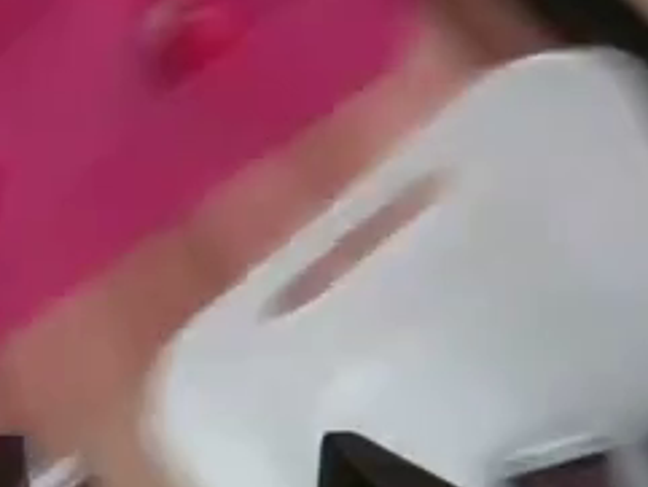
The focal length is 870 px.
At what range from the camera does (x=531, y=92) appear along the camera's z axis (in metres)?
0.225

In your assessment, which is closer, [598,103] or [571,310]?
[598,103]

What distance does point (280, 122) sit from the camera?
316 millimetres

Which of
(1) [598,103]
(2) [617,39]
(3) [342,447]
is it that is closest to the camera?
(3) [342,447]

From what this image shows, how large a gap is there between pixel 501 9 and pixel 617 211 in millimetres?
93

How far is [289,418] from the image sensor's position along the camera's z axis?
0.277m

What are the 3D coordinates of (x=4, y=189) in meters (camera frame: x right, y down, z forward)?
(-0.136, -0.024, 0.359)

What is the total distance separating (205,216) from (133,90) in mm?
70

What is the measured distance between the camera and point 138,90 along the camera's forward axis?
35.8 centimetres

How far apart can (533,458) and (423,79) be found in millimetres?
135

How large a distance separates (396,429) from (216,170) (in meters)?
0.111

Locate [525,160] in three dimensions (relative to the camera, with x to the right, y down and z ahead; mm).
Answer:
(50, -21, 247)

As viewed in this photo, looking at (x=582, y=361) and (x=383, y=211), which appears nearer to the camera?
(x=383, y=211)

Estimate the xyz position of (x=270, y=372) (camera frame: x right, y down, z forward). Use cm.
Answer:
(-1.6, 3.7, 25.4)

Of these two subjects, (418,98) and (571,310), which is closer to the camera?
(571,310)

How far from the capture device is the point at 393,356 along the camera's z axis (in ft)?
0.932

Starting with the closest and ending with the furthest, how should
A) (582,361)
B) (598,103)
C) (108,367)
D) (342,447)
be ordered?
1. (342,447)
2. (598,103)
3. (582,361)
4. (108,367)

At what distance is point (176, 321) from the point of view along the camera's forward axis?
316mm

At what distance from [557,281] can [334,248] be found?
74 mm

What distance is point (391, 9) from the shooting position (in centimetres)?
29.7

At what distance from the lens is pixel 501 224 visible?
270 millimetres

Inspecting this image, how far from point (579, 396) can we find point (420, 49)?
0.433ft

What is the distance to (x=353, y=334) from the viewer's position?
10.68 inches
